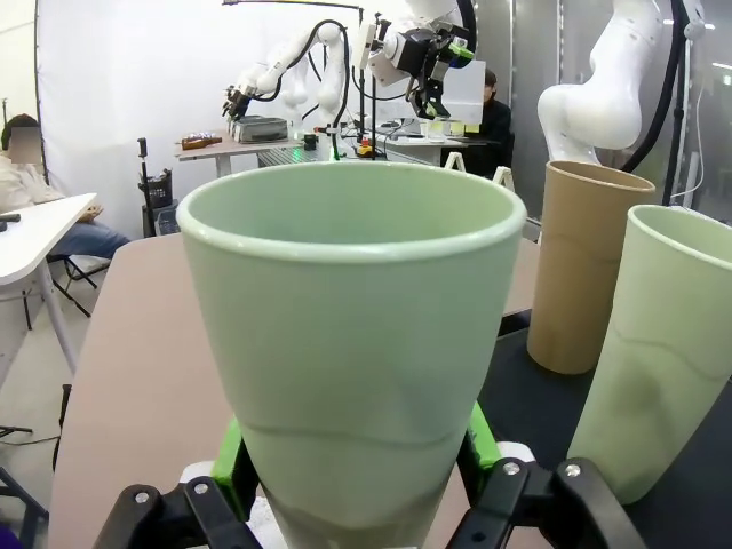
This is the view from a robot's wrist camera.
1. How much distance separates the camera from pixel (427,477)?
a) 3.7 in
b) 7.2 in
a
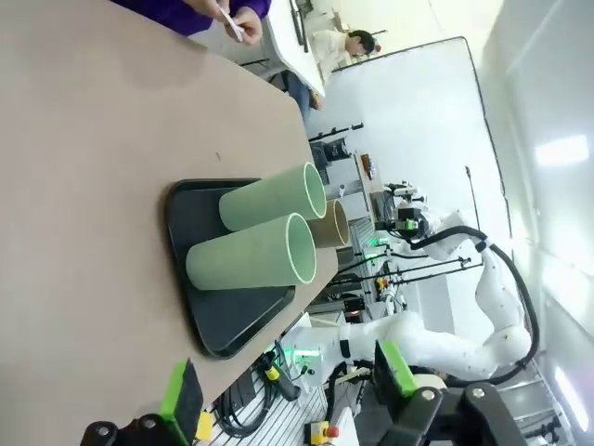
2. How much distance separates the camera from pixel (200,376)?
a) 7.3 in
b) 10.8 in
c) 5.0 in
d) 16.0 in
d
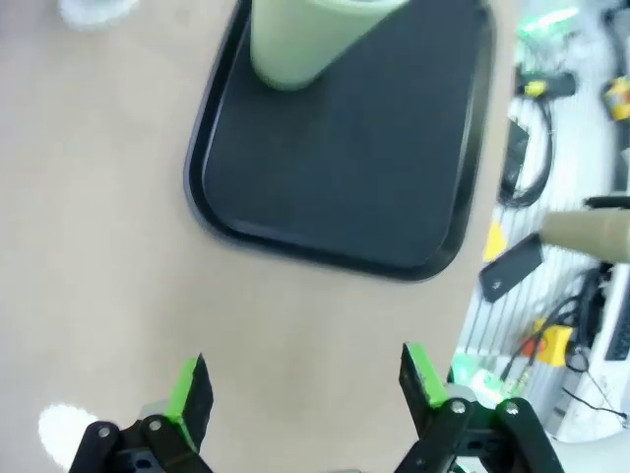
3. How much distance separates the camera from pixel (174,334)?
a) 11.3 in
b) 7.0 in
a
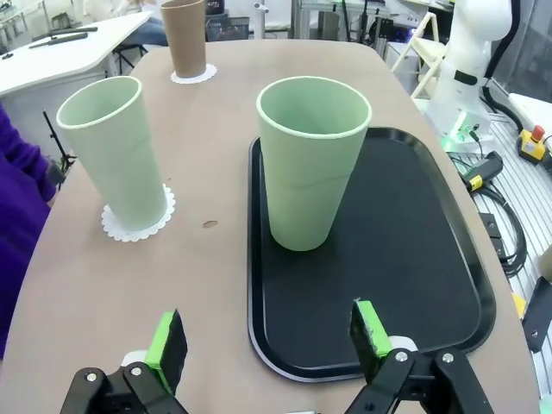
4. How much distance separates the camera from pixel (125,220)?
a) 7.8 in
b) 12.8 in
b
